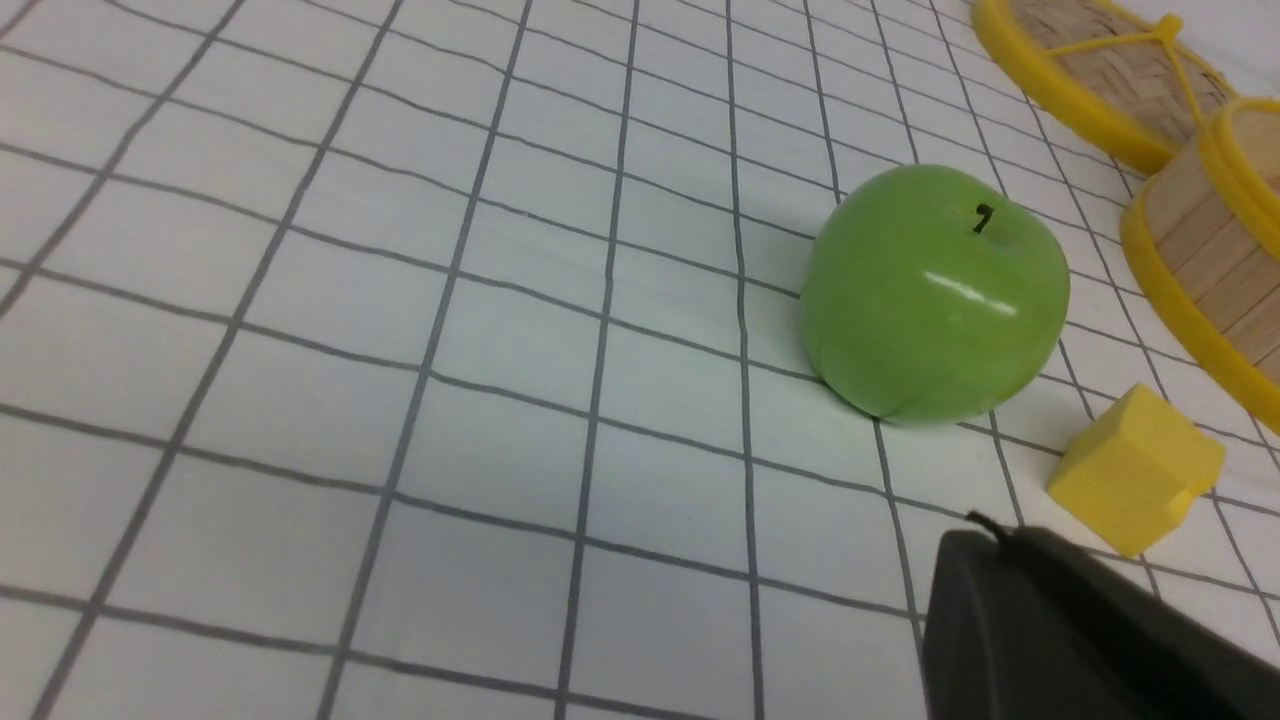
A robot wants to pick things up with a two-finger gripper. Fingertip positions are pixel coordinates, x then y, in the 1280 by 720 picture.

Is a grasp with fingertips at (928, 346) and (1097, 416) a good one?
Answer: No

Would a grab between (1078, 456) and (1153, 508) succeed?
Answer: No

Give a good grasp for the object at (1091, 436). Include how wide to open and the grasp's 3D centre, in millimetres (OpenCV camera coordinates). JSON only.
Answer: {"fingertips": [[1044, 426], [1189, 540]], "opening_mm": 57, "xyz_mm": [158, 37, 304]}

